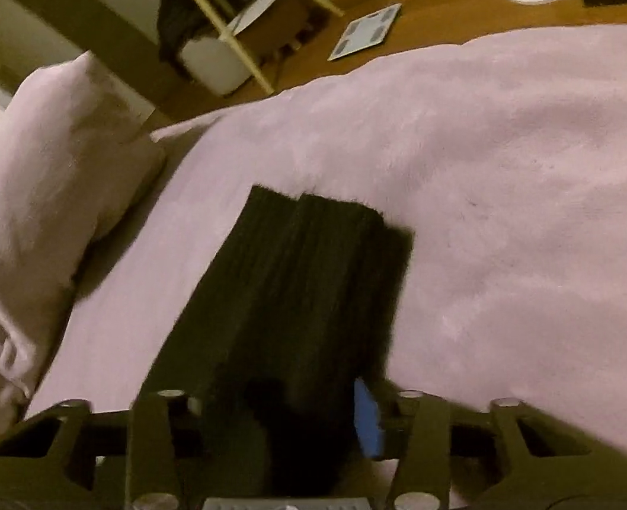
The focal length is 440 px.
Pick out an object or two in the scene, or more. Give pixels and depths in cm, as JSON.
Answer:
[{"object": "black sleeve", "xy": [299, 285], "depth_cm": 15.6}]

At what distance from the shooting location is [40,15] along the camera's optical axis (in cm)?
264.9

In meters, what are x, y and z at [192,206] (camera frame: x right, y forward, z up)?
(-0.089, 0.316, 0.036)

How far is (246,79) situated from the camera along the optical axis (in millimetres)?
2085

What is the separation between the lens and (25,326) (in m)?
0.371

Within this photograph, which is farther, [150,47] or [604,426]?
[150,47]

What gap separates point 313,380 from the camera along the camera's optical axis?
13.5 cm

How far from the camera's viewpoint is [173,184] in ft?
1.236

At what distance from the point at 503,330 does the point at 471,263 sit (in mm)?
26

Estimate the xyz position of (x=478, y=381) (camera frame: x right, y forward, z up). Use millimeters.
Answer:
(46, 113, -35)

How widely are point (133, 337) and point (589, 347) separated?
0.269 meters

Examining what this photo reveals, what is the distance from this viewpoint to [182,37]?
178.6cm

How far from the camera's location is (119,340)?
292 mm

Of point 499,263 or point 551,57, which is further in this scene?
point 551,57

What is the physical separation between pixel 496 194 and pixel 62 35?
3.861 m

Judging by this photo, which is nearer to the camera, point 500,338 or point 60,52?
point 500,338

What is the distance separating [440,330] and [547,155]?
6.8cm

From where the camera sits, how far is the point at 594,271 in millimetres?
103
